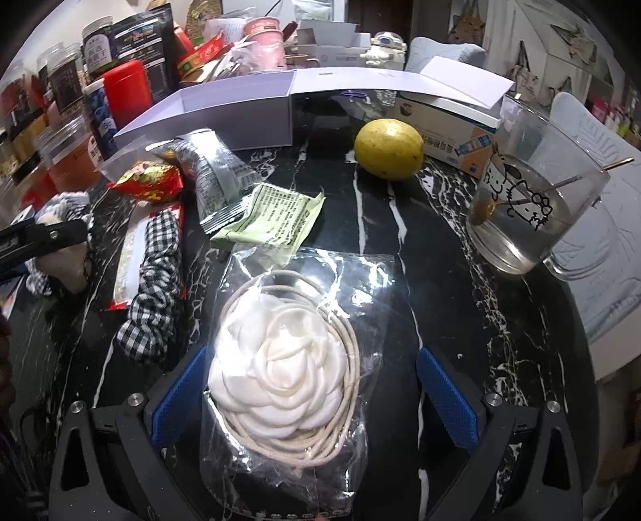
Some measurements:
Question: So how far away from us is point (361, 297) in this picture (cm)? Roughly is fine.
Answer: 13 cm

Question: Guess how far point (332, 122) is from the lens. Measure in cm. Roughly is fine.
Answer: 29 cm

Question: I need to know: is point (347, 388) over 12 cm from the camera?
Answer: No

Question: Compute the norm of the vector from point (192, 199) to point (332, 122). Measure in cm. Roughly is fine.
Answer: 22 cm

